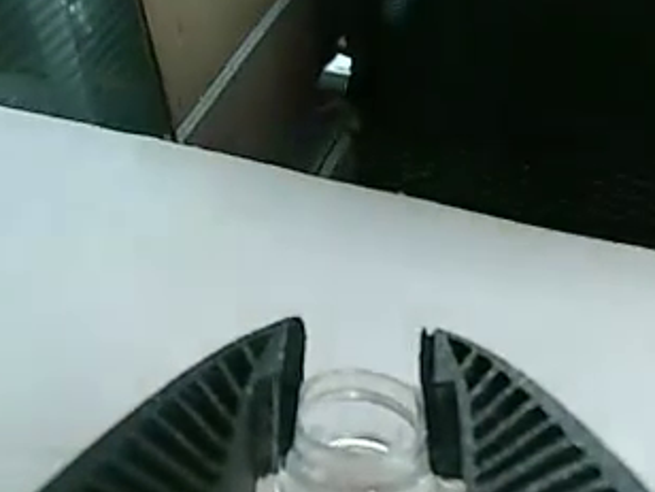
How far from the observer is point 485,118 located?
699 mm

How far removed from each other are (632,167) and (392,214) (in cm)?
22.1

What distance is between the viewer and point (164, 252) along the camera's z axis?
1.838 feet

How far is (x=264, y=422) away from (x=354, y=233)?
1.459 ft

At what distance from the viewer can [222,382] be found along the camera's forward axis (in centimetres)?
12.1

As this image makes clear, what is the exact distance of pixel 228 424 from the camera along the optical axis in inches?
4.44

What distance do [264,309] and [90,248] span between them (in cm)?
11.6

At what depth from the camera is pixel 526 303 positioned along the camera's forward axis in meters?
0.518

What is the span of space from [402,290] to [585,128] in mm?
235

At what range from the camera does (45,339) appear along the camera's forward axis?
0.516 m

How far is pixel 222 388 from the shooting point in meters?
0.121

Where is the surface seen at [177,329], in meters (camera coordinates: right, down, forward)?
(-0.079, 0.044, 0.519)

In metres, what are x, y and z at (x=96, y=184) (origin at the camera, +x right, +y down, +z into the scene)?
(-0.143, -0.039, 0.606)

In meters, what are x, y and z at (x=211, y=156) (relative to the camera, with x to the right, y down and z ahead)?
(-0.075, -0.058, 0.623)

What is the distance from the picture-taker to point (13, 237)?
574 millimetres

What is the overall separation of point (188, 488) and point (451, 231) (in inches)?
18.45

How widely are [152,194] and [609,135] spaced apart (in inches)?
12.76

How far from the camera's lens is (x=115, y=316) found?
52.7cm
